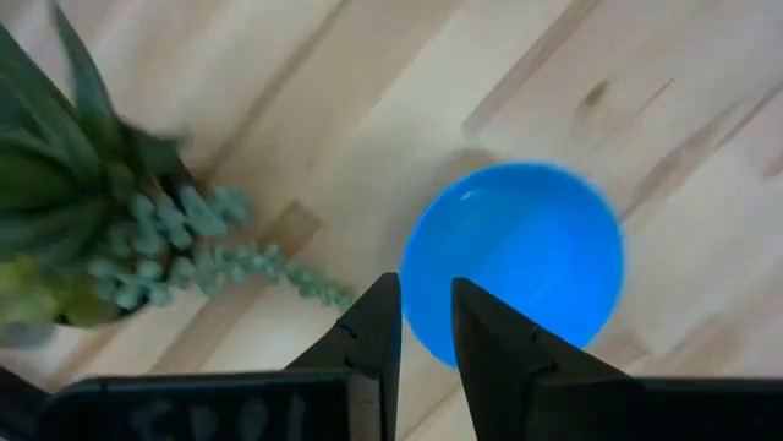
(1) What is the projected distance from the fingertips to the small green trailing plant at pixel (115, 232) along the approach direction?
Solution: approximately 5.5 cm
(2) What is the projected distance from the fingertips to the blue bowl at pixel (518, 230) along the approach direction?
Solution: approximately 14.1 cm
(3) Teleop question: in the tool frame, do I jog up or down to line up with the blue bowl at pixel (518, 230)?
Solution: down
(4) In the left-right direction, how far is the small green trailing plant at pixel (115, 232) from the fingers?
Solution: left: 12.6 cm
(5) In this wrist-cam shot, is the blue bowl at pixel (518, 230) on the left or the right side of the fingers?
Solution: right
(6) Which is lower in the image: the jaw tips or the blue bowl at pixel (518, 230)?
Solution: the jaw tips
